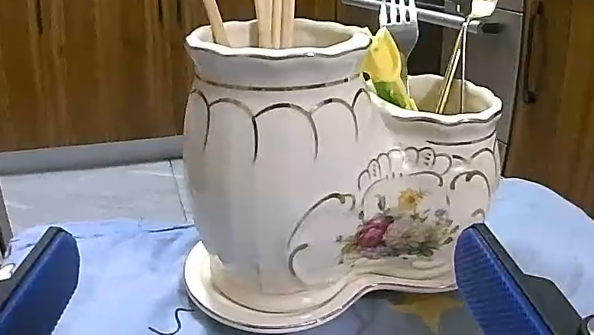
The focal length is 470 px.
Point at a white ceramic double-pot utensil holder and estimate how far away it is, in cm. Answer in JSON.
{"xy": [330, 191], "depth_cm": 18.9}
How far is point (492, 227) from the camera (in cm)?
30.9
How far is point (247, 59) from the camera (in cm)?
17.7
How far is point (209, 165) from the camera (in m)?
0.194
